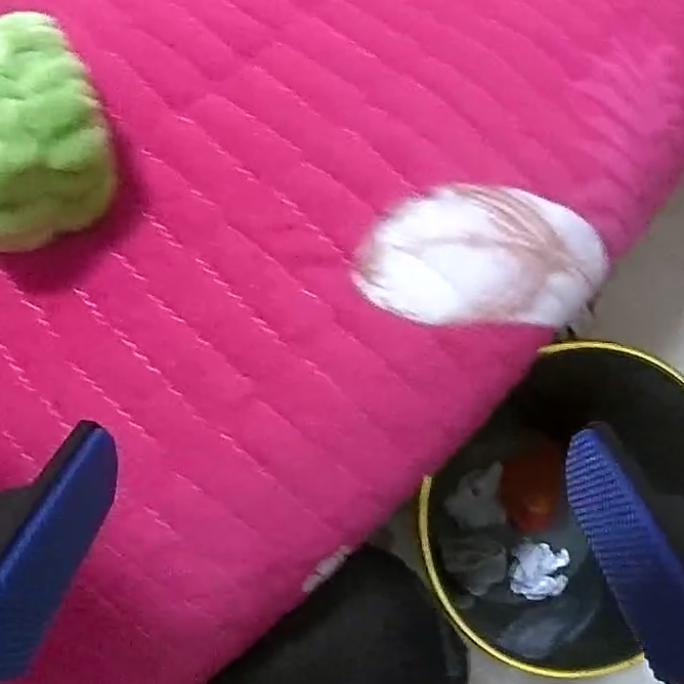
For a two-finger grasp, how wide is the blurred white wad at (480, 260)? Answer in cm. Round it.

About 5 cm.

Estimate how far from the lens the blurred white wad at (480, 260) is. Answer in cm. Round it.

Roughly 22 cm.

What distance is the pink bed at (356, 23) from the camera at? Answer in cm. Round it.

24 cm or so.

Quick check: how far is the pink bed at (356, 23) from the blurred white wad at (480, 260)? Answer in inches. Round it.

Roughly 4 in in a straight line.

